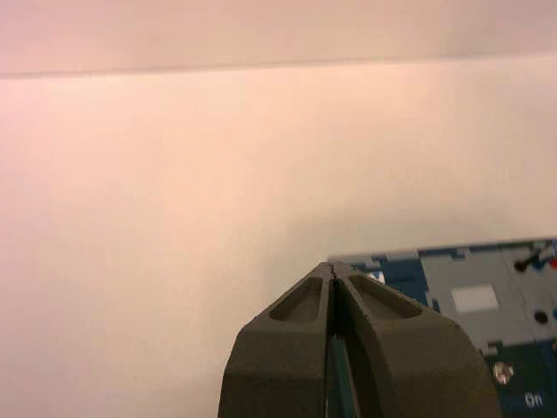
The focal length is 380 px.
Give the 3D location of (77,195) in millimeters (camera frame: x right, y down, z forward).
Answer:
(-251, -17, 491)

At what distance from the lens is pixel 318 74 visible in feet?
2.02

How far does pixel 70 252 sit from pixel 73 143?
161 millimetres

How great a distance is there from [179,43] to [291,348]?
57.4 centimetres

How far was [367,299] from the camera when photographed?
10.1cm

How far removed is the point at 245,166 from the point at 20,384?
34.2 cm

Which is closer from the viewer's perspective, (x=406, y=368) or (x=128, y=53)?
(x=406, y=368)

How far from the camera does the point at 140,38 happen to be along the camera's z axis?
0.55 metres

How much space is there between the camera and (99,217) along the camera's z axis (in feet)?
1.57

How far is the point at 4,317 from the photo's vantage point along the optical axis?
1.369 feet

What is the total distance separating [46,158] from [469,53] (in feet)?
2.31

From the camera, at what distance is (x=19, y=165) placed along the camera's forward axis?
1.670 ft

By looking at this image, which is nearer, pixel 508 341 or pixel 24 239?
pixel 508 341

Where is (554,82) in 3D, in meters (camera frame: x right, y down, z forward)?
(0.512, -0.236, 0.657)

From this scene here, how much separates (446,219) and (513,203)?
114 millimetres

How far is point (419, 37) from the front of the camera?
0.62m

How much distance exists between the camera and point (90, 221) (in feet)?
1.56

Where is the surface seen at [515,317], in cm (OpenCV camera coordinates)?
(24.5, 11.2, 36.8)

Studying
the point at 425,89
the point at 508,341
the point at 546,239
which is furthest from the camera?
the point at 425,89

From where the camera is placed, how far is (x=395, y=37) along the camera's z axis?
608 mm

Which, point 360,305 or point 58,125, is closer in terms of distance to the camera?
point 360,305

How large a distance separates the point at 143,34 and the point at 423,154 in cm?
43.9

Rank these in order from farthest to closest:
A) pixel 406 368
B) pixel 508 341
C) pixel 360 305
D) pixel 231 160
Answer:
pixel 231 160 > pixel 508 341 > pixel 360 305 > pixel 406 368
